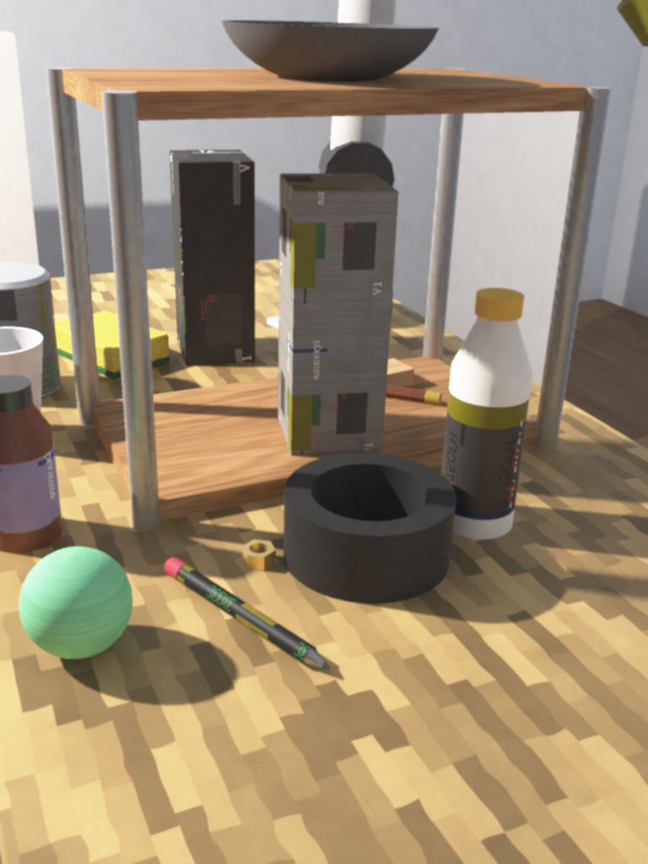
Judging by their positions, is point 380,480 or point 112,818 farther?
point 380,480

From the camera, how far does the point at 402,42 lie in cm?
59.6

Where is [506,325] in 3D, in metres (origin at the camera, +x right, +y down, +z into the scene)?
(0.115, -0.067, 0.578)

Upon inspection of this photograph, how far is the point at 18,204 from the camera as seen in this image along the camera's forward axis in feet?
7.069

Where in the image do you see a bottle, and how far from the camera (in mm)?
(488,417), 590 mm

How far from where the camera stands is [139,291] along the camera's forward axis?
1.826 feet

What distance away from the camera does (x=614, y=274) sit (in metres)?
4.234

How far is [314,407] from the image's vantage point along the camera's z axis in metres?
0.686

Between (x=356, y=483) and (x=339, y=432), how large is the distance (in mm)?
82

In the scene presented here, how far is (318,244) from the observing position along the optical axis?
0.634 m

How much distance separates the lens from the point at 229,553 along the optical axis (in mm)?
603

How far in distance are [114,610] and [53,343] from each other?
40.0 cm

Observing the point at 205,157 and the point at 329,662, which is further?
the point at 205,157

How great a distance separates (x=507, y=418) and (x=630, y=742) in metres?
0.215

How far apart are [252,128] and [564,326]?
9.153 ft

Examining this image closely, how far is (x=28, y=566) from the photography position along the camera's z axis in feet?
1.910

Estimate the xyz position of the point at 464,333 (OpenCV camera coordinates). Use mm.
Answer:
(438, -306, 2856)

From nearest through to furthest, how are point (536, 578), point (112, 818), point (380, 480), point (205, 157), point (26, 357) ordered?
point (112, 818)
point (536, 578)
point (380, 480)
point (26, 357)
point (205, 157)

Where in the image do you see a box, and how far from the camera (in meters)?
[213, 255], 0.867 meters
